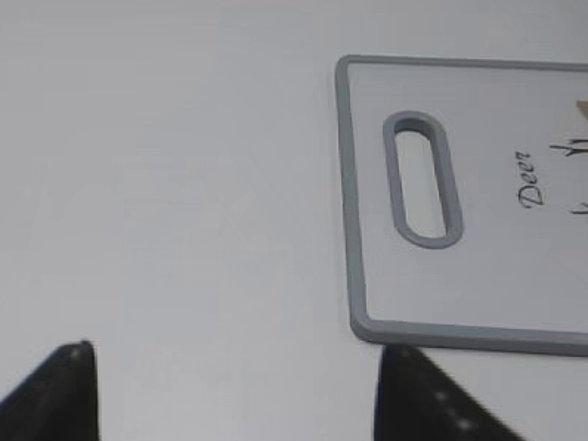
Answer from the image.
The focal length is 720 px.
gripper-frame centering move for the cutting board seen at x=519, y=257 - 163 millimetres right and 101 millimetres down
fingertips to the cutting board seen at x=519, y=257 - 329 millimetres
